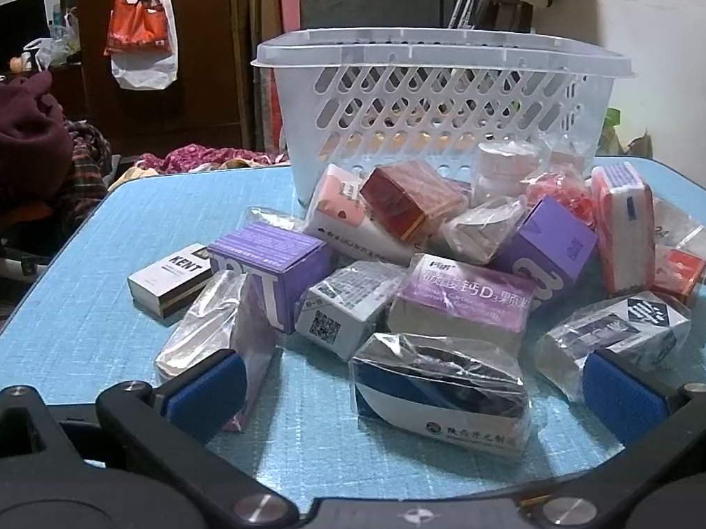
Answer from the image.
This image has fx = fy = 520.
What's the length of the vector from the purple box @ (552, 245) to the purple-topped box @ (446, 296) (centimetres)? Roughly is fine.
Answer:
Best guess: 6 centimetres.
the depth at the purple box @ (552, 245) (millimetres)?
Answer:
Roughly 247 millimetres.
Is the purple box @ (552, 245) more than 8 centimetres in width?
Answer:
No.
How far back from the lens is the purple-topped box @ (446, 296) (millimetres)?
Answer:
238 millimetres from the camera.
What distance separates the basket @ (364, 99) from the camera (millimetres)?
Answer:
357 millimetres from the camera.
